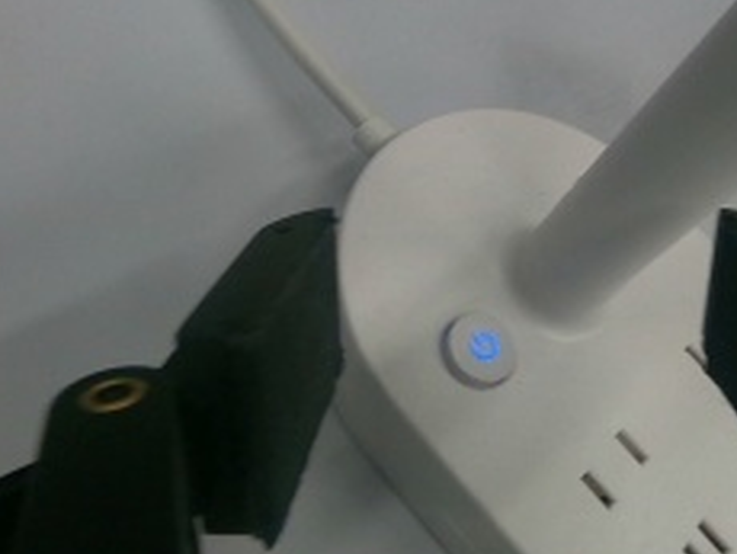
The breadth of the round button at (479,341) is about 0.015 meters.
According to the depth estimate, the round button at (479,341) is 0.142 meters from the camera.
